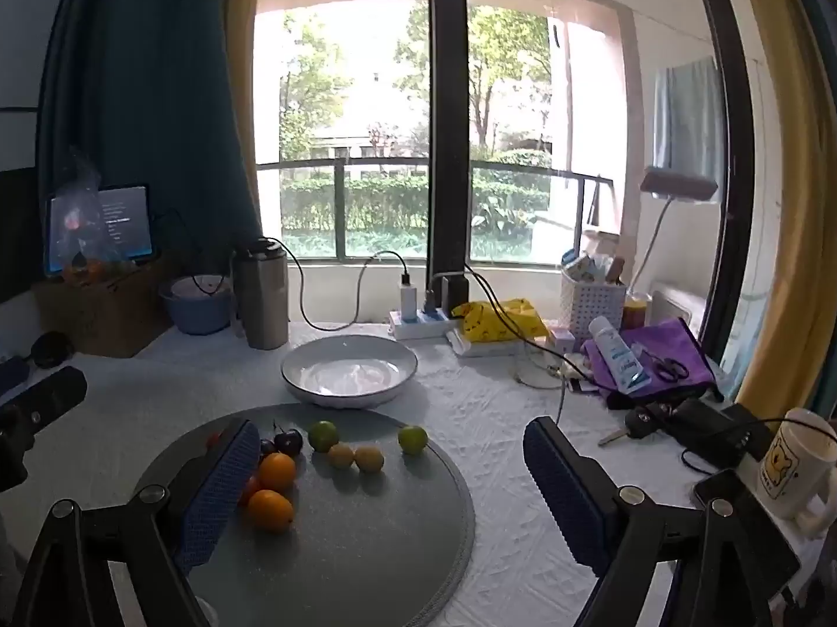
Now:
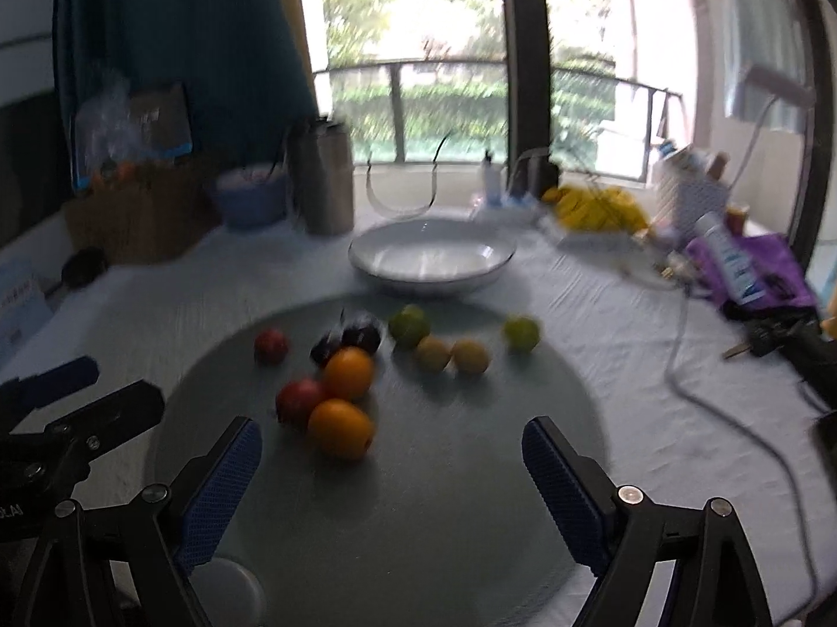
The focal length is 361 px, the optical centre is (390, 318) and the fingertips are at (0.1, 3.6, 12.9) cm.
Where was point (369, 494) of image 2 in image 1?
[291, 555]
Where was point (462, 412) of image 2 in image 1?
[361, 499]
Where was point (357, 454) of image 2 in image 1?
[283, 528]
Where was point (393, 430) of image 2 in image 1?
[310, 512]
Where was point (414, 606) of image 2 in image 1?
out of view
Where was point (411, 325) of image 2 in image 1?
[325, 436]
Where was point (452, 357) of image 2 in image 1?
[355, 460]
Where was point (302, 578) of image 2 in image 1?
[246, 608]
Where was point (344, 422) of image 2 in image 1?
[274, 505]
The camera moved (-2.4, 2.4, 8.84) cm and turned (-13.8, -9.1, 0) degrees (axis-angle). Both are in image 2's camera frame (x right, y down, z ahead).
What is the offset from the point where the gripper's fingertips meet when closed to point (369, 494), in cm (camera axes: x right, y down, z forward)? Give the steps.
Match in image 1: (291, 555)
Lens distortion: too large to triangulate
Depth by eye ~ 18.0 cm
Right of the camera ~ -1.2 cm
Down from the camera ~ 9.6 cm
From the fingertips = (right, down, depth) - fingertips = (-1.2, 9.6, 18.0) - (0.1, 3.6, 12.9) = (-1.3, 6.0, 5.1) cm
Between the fingers? no
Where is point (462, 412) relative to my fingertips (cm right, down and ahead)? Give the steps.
Match in image 1: (361, 499)
Lens distortion: too large to triangulate
Depth by eye ~ 22.4 cm
Right of the camera ~ 4.6 cm
Down from the camera ~ 6.0 cm
From the fingertips = (right, down, depth) - fingertips = (4.6, 6.0, 22.4) - (0.1, 3.6, 12.9) = (4.5, 2.4, 9.5) cm
Between the fingers? no
